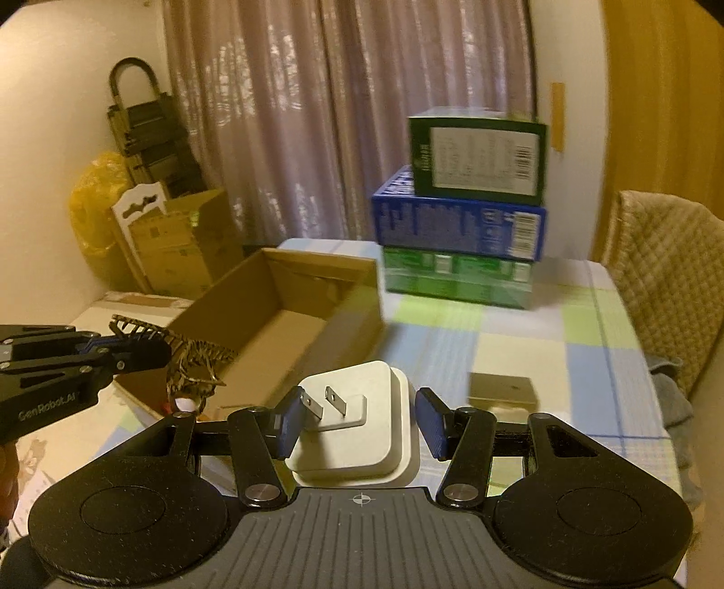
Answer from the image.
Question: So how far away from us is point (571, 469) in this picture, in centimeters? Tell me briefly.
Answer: Looking through the camera, point (571, 469) is about 6 centimeters away.

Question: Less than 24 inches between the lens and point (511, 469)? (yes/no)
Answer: yes

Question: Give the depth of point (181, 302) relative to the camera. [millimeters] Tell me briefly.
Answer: From the lens, point (181, 302) is about 1215 millimeters away.

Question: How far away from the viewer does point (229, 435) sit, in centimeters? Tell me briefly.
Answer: From the viewpoint of this photo, point (229, 435) is 8 centimeters away.

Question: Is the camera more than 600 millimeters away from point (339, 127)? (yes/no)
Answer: yes

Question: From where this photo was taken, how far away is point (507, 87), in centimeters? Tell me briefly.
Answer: The camera sees point (507, 87) at a depth of 109 centimeters.

